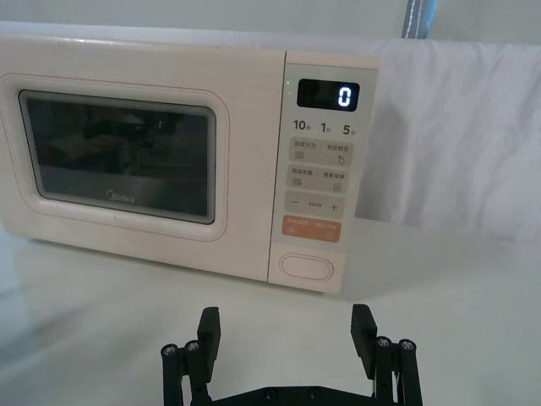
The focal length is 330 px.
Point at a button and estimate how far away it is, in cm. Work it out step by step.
Position in the image: (299, 266)
Edges: (280, 262), (333, 272)
Size in the image = √((333 - 280)² + (272 - 262)²) = 54 px
Actual size ≈ 5.7 cm
Depth = focal length · actual size / size in the image = 330 · 5.7 / 54 = 34.8 cm
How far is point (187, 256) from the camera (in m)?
0.39
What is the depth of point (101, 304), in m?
0.34
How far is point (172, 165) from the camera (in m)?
0.35
